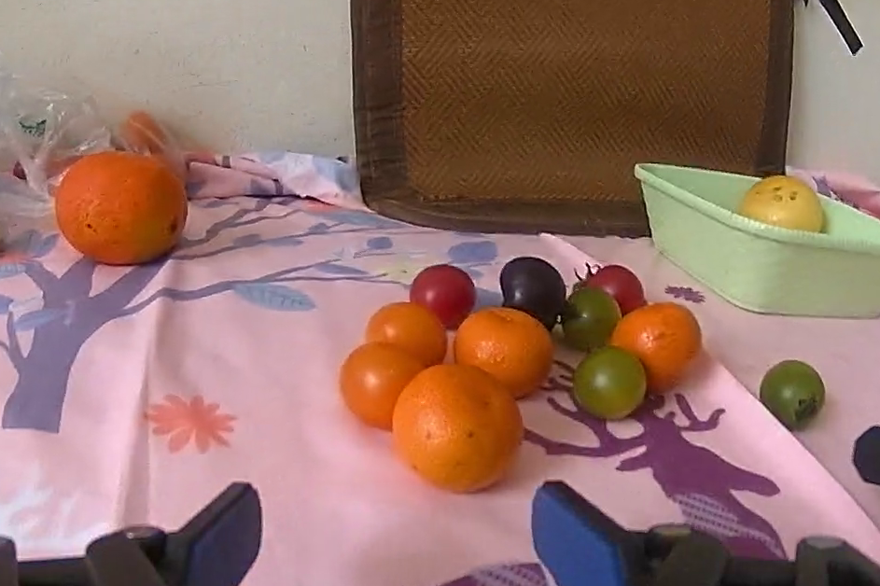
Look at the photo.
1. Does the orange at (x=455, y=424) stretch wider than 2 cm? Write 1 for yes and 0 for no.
1
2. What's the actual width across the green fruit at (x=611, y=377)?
3 cm
